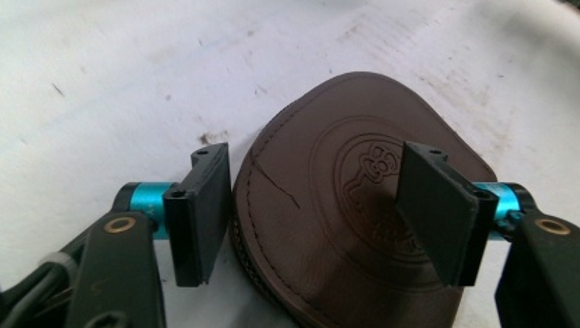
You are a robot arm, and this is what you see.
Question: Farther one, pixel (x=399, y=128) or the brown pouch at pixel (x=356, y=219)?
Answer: Probably pixel (x=399, y=128).

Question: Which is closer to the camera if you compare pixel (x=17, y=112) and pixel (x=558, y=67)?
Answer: Pixel (x=17, y=112) sits closer.

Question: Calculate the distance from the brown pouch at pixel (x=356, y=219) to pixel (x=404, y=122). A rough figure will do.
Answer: About 6 cm.

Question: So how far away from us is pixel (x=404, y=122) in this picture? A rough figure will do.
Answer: I'd say 14 cm.

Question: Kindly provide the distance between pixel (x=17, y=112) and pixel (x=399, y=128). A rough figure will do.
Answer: About 15 cm.

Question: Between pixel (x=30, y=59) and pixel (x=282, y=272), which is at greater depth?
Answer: Pixel (x=30, y=59) is further.

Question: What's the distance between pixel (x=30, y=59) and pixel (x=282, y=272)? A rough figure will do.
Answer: ~13 cm

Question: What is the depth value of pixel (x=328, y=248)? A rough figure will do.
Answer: Pixel (x=328, y=248) sits about 9 cm away.

